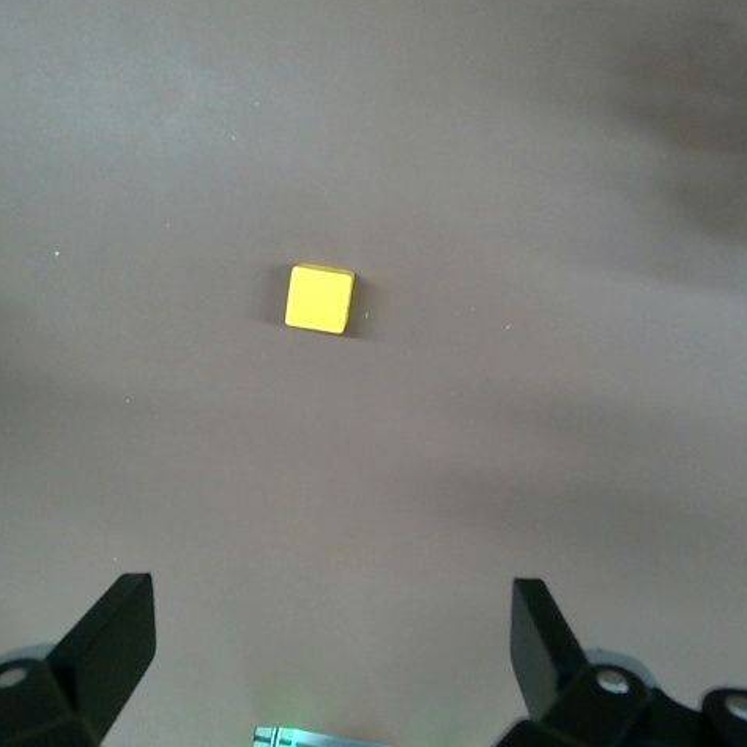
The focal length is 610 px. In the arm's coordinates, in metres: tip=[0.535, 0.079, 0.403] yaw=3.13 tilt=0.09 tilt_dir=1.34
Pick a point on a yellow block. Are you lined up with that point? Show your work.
Yellow block: pixel (320, 290)
Going straight down, the gripper lands at: (371, 345)
Offset right in the picture ≈ -0.040 m
Offset up in the picture ≈ 0.055 m
Picture right, in the arm's axes = (cos(yaw), sin(yaw)) = (cos(3.13), sin(3.13)) = (-1.000, 0.012)
Picture up, in the arm's axes = (-sin(yaw), cos(yaw)) = (-0.012, -1.000)
Move = offset right * picture right + offset up * picture up = -0.040 * (-1.000, 0.012) + 0.055 * (-0.012, -1.000) = (0.039, -0.055) m
Target = tip + move = (0.535, 0.079) + (0.039, -0.055) = (0.574, 0.024) m
Distance to move = sqrt(0.039^2 + (-0.055)^2) = 0.067 m
Lined up (within 0.02 m)? 0.067 >= 0.02, so no
